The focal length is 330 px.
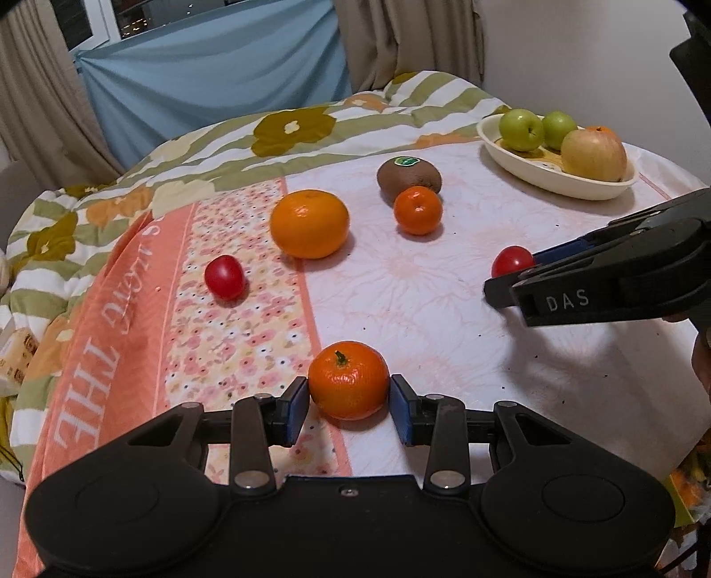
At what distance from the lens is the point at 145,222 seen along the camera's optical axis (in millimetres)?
332

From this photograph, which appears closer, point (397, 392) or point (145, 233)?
point (397, 392)

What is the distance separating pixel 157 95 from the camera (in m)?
1.050

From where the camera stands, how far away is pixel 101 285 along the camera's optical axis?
206mm

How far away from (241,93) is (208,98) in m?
0.148

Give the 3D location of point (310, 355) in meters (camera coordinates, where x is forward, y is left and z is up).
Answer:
(0.193, 0.023, -0.027)

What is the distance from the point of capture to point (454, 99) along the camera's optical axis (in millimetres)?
943

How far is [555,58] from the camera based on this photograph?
0.763 meters

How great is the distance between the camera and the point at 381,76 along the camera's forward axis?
109.4cm

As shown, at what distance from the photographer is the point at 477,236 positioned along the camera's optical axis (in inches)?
9.53

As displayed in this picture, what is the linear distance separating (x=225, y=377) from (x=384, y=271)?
0.417 ft

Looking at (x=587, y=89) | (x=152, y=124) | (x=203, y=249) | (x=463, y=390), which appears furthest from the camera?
(x=152, y=124)

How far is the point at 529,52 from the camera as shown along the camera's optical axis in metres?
0.859

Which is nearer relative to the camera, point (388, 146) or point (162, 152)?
point (388, 146)

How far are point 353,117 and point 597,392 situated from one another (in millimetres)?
895

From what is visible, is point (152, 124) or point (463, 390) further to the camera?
point (152, 124)

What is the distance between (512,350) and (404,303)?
73 mm

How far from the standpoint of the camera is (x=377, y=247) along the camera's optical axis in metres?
0.248

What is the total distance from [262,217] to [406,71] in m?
1.188

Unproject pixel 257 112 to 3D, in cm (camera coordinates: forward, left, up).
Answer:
(127.1, 42.1, 88.7)

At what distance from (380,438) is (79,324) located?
0.205 m

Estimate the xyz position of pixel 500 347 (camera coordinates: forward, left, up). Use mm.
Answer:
(176, -86, -22)

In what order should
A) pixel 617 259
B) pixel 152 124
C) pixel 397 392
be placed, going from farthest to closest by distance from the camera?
1. pixel 152 124
2. pixel 397 392
3. pixel 617 259
